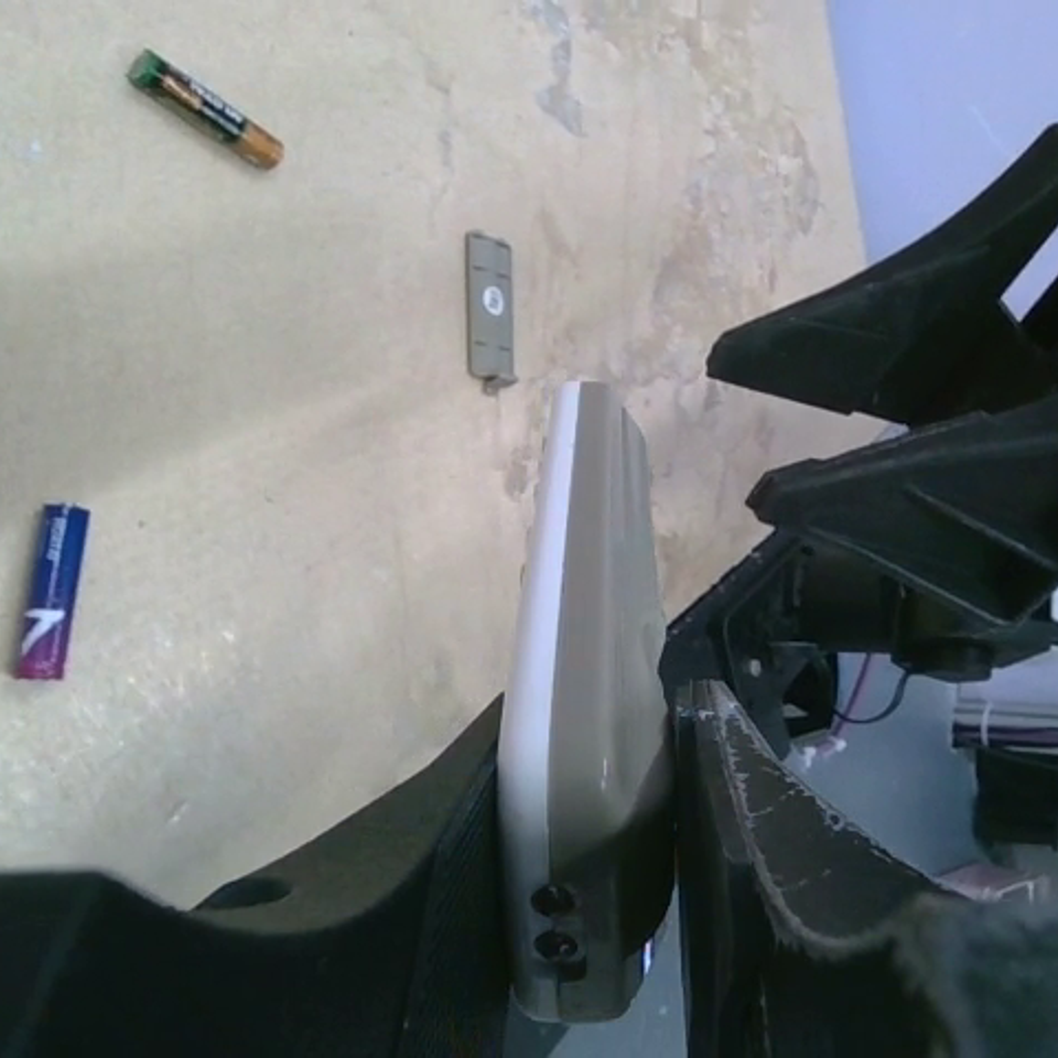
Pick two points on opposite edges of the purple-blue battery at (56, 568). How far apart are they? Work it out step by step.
Real size ≈ 4.3 cm
Edge pixels: (38, 681), (67, 504)
Apparent size = sqrt((67 - 38)^2 + (681 - 504)^2) = 179 px
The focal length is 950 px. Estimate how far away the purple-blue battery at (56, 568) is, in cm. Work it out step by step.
Distance = focal length * real size / apparent size = 950 * 4.3 / 179 = 22.8 cm
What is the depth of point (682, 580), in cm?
49.2
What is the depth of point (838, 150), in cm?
68.7
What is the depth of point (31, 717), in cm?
23.1
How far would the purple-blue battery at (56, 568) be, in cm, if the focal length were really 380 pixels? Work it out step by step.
Distance = focal length * real size / apparent size = 380 * 4.3 / 179 = 9.1 cm
